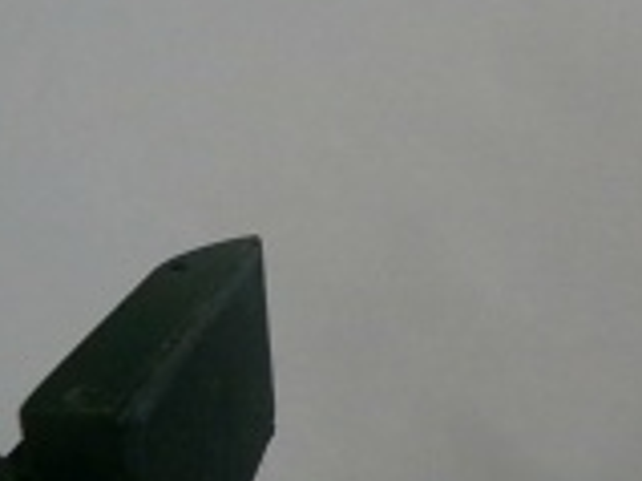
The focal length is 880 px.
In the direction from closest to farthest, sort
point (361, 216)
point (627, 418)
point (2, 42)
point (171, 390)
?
point (171, 390)
point (627, 418)
point (361, 216)
point (2, 42)

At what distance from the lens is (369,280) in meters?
0.192

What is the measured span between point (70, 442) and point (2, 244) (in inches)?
6.18

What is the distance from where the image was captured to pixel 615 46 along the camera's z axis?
0.213 m

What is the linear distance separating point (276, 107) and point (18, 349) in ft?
0.264

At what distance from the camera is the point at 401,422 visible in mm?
174

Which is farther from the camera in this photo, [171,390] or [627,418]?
[627,418]

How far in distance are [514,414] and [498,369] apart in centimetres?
1.0

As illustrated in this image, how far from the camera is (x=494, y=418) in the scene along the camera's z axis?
0.558 ft

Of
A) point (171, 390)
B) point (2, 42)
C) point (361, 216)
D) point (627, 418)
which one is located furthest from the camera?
point (2, 42)

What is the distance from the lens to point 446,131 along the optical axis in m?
0.209

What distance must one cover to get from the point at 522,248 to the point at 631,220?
25 mm

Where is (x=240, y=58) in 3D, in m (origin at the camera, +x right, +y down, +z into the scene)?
(-0.019, -0.047, 0.234)

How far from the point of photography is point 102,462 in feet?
0.228

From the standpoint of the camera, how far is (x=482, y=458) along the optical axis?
167 mm

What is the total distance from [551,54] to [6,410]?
14.8cm

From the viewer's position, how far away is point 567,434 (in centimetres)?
16.5

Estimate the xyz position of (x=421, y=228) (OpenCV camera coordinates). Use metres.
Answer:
(0.023, -0.003, 0.197)

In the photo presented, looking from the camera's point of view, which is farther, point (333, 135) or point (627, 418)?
point (333, 135)

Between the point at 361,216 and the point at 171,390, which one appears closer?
the point at 171,390

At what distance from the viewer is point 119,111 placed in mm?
232

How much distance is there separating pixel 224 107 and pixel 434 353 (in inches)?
3.40

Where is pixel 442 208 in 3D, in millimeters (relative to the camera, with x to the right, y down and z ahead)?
(28, -7, 198)
